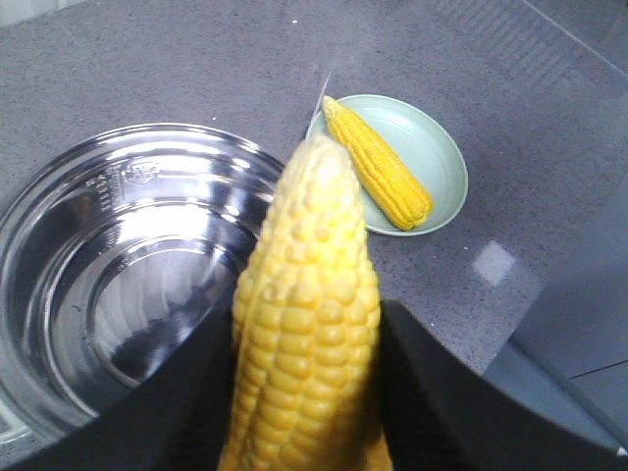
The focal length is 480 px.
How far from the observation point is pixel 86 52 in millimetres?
544

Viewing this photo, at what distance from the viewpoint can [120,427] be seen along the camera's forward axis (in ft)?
0.232

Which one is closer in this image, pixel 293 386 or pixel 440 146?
pixel 293 386

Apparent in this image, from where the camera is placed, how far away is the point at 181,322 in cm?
39.4

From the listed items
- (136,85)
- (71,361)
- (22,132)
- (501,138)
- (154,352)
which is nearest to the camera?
(71,361)

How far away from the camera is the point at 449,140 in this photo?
0.583m

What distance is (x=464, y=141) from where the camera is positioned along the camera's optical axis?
24.12 inches

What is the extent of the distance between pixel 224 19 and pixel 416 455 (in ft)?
2.028

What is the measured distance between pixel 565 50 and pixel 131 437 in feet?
2.804

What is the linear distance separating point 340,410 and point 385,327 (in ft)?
0.063

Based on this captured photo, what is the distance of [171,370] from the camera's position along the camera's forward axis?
8.6cm

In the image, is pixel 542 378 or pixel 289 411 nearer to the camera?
pixel 289 411

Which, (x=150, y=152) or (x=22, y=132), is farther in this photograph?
(x=22, y=132)

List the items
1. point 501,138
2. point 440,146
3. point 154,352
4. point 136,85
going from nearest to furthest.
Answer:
point 154,352
point 136,85
point 440,146
point 501,138

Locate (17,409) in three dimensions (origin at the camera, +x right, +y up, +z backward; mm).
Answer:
(-147, -103, -249)

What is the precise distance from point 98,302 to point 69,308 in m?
0.024

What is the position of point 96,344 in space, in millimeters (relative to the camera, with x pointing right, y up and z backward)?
(-154, -101, -360)

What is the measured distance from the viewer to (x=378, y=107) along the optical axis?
58.8 centimetres

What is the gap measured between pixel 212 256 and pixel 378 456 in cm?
32.6

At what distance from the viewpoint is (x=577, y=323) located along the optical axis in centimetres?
119.7

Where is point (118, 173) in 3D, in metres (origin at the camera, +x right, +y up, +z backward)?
(-0.134, 0.026, -0.351)

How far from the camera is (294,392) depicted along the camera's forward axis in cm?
9.8
